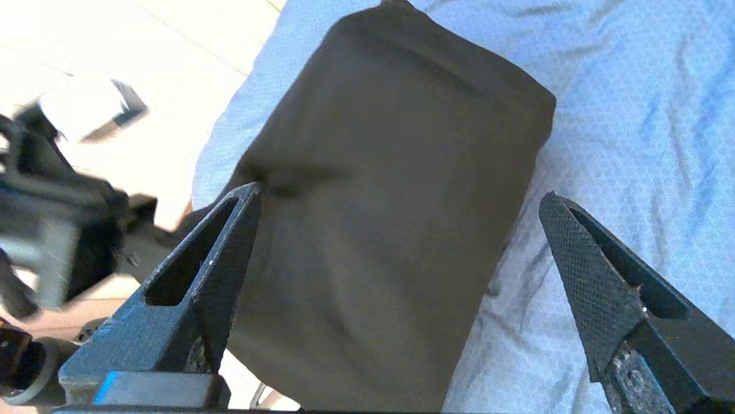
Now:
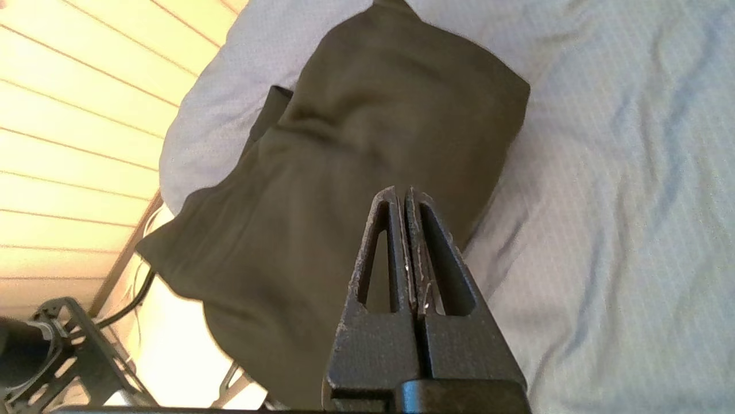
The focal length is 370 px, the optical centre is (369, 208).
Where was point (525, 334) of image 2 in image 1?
[564, 339]
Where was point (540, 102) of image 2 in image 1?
[567, 112]
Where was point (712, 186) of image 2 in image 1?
out of view
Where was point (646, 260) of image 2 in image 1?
[684, 263]
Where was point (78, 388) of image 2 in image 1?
hidden
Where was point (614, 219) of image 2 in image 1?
[648, 224]
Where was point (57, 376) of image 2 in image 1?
hidden
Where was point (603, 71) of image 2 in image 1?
[628, 80]
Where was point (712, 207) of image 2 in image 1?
out of view
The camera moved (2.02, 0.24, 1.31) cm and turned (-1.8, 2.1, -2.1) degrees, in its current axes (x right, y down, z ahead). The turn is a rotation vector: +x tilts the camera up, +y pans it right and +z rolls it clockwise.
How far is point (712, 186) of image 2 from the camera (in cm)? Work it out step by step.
Same point in image 1: out of view, so can't triangulate
Depth ≈ 25.7 cm
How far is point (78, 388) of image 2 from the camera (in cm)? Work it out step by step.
Same point in image 1: hidden, so can't triangulate
Depth ≈ 49.3 cm
